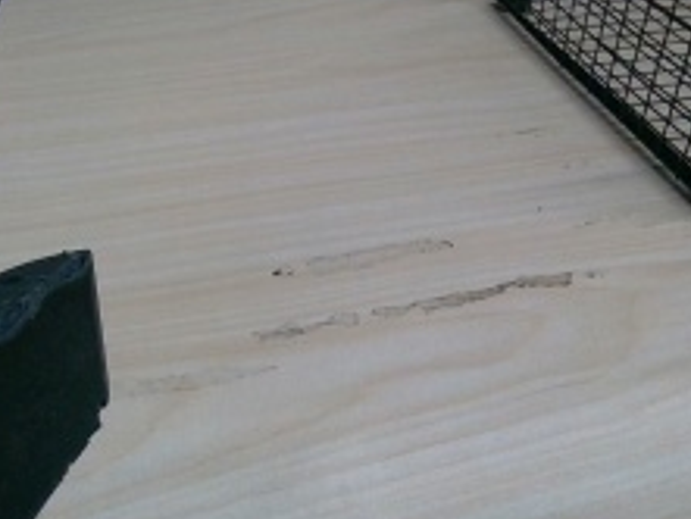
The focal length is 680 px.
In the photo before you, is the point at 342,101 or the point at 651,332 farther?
the point at 342,101

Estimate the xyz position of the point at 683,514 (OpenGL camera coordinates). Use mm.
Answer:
(71, -54, -142)

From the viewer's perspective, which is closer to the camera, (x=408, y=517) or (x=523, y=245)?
(x=408, y=517)

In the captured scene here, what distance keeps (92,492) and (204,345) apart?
46mm

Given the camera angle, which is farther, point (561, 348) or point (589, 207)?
point (589, 207)

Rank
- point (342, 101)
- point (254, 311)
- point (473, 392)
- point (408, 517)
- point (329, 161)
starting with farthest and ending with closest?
1. point (342, 101)
2. point (329, 161)
3. point (254, 311)
4. point (473, 392)
5. point (408, 517)

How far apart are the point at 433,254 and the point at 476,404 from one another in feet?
0.19

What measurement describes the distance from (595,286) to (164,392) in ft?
0.41

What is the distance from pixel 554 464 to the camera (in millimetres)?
153

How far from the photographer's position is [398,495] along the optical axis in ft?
0.49

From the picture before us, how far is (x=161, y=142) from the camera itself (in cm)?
26.7

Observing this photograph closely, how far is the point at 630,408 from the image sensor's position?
163 mm

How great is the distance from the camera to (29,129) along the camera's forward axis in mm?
277

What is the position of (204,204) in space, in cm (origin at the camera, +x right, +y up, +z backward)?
(-4.8, 1.9, -23.4)

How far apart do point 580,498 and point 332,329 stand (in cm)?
7.5

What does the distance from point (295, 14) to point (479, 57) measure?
111 millimetres

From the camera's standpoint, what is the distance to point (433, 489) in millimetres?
150

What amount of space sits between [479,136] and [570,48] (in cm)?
8.8

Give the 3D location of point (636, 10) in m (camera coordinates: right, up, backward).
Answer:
(0.158, 0.135, -0.355)

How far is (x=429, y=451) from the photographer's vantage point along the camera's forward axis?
0.16 m

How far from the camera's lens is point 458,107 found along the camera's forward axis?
280 millimetres

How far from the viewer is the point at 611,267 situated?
0.664 ft

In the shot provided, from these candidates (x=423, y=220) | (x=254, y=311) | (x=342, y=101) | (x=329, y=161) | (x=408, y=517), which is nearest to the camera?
(x=408, y=517)
